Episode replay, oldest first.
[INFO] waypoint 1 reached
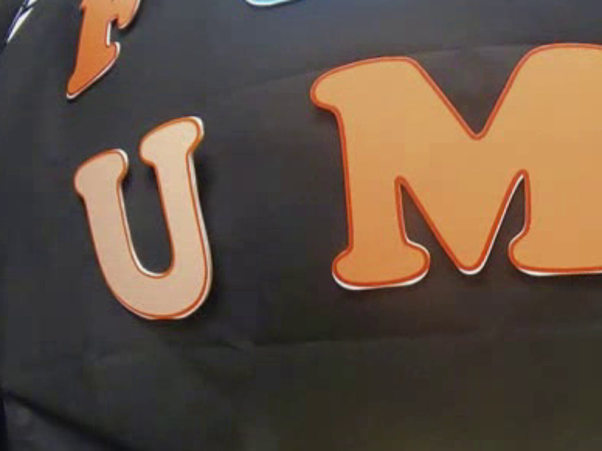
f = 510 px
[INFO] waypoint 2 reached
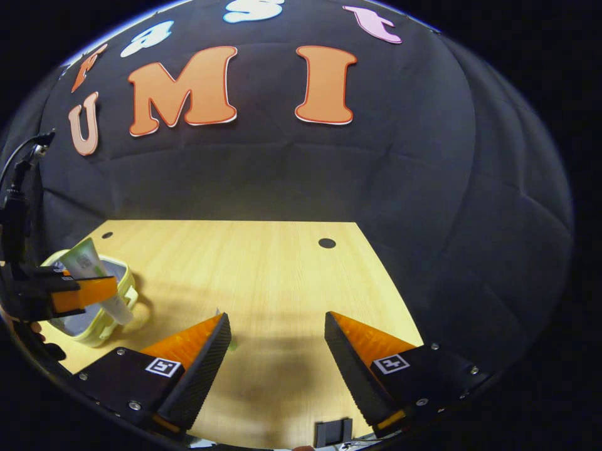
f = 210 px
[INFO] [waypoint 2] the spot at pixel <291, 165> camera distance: 55.8 centimetres
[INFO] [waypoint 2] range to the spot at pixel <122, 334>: 22.2 centimetres
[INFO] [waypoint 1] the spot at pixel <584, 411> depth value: 49.2 centimetres
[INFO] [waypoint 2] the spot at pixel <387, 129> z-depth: 49.6 centimetres
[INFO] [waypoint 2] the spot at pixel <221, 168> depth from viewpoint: 53.5 centimetres
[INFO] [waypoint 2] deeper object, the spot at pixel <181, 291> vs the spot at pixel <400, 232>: the spot at pixel <400, 232>
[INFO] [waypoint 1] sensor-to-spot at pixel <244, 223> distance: 60.8 centimetres
